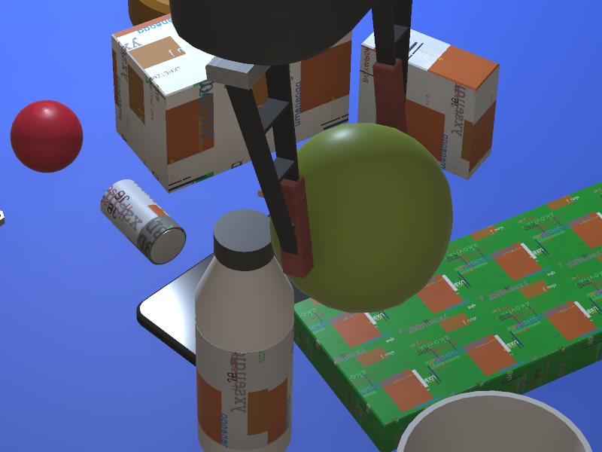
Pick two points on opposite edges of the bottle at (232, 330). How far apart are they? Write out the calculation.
Actual size ≈ 4.8 cm
Edges: (196, 330), (293, 330)
Size in pixels = 293 - 196 = 97 px
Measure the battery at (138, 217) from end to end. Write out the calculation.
Actual size ≈ 5.5 cm
Edges: (109, 187), (176, 255)
Size in pixels = √((176 - 109)² + (255 - 187)²) = 95 px
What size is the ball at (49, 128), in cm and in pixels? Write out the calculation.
Actual size ≈ 4.2 cm
Edges: (30, 168), (62, 104)
Size in pixels = √((62 - 30)² + (168 - 104)²) = 72 px
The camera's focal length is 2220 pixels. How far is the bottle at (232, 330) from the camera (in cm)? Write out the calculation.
Depth = focal length × actual size / size in pixels = 2220 × 4.8 / 97 = 109.9 cm
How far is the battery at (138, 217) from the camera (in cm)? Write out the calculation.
Depth = focal length × actual size / size in pixels = 2220 × 5.5 / 95 = 128.5 cm
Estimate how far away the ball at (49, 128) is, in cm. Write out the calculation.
Depth = focal length × actual size / size in pixels = 2220 × 4.2 / 72 = 129.5 cm
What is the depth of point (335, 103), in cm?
133.9
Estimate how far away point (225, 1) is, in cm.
65.0
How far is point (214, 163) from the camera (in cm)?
131.3
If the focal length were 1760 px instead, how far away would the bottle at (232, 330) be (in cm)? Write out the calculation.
Depth = focal length × actual size / size in pixels = 1760 × 4.8 / 97 = 87.1 cm
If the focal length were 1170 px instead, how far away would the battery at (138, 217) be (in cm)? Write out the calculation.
Depth = focal length × actual size / size in pixels = 1170 × 5.5 / 95 = 67.7 cm
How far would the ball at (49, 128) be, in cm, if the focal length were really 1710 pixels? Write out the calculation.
Depth = focal length × actual size / size in pixels = 1710 × 4.2 / 72 = 99.8 cm
